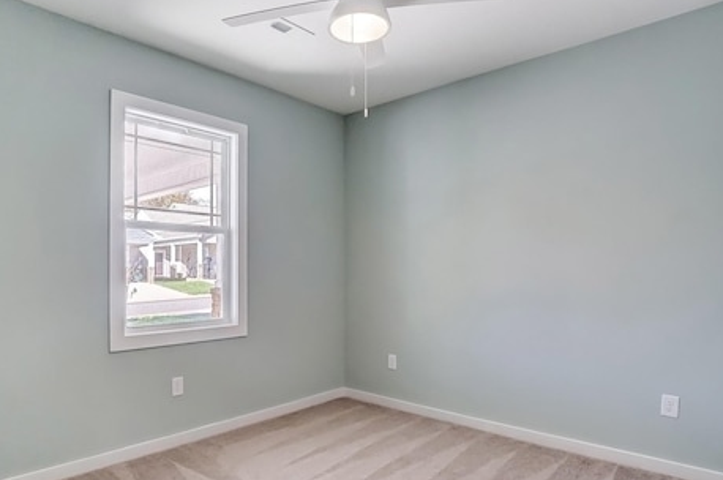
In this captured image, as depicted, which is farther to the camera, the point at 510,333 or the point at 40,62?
the point at 510,333

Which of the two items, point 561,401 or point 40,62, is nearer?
point 40,62

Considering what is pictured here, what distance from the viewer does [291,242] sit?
12.9 feet

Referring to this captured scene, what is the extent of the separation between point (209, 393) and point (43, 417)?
3.41 feet

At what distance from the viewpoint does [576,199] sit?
125 inches

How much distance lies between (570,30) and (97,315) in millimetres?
3260

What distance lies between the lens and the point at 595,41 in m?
3.13

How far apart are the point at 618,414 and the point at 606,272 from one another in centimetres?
86

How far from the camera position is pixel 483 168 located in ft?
11.8

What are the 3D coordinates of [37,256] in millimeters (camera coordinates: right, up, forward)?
(-1749, -91, 2528)

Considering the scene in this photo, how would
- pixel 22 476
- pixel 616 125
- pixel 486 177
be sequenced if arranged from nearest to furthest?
pixel 22 476 < pixel 616 125 < pixel 486 177

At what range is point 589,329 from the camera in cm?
308

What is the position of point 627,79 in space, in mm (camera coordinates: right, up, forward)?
(1573, 946, 3000)

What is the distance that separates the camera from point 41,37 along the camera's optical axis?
2602 mm

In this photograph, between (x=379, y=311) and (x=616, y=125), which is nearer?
(x=616, y=125)

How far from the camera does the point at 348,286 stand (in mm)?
4391

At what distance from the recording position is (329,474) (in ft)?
8.88

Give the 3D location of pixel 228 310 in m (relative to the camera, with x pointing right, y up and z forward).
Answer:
(-1.00, -0.53, 3.55)

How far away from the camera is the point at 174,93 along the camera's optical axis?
10.5 feet

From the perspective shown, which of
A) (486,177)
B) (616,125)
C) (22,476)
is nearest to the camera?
(22,476)

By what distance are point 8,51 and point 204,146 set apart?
4.13 feet

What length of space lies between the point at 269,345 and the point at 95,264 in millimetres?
1451

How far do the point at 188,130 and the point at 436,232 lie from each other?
198cm
